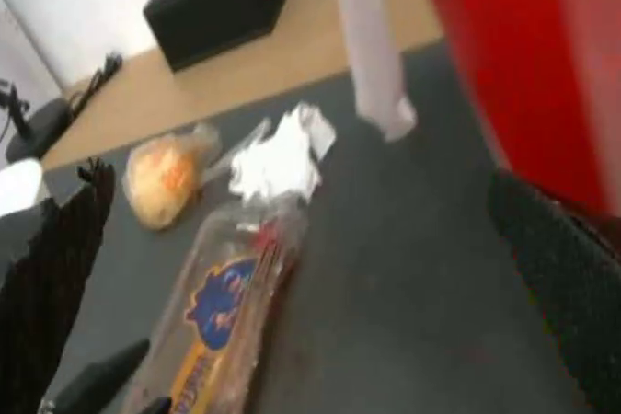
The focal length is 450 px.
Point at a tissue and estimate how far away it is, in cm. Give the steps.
Position in the image: (281, 156)
Edges: (264, 138), (312, 195)
Span in the image = √((312 − 264)² + (195 − 138)²) = 75 px
Physical span ≈ 7.4 cm
Distance from the camera = focal length × physical span / span in the image = 450 × 7.4 / 75 = 44.4 cm
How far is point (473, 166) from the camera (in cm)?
34.6
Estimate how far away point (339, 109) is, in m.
0.458
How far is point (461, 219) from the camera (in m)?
0.325
